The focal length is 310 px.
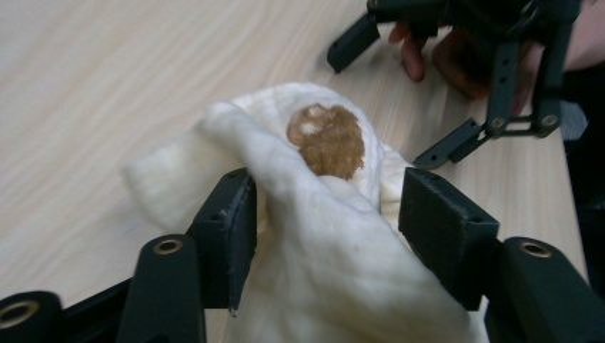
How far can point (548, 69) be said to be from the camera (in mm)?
157

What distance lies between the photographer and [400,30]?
0.228 metres

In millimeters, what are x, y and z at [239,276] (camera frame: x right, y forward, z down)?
(-16, 76, 26)

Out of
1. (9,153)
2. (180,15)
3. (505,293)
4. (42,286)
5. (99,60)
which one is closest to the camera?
(505,293)

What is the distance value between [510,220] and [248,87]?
0.187m

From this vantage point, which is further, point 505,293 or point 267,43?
point 267,43

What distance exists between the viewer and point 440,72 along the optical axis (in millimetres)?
253

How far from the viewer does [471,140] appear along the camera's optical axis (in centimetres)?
17.0

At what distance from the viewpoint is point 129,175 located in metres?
0.139

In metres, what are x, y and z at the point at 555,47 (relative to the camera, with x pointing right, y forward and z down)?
(0.129, 0.157, -0.063)

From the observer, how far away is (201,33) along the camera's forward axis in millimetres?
225

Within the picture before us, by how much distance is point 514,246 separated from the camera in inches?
2.55

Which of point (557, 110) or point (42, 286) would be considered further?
point (557, 110)

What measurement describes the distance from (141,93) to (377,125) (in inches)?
5.95

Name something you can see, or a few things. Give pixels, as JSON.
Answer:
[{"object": "cloth", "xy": [314, 242]}]

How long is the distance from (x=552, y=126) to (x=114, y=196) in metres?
0.221

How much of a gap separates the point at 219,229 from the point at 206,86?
0.504 feet

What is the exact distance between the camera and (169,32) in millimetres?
220
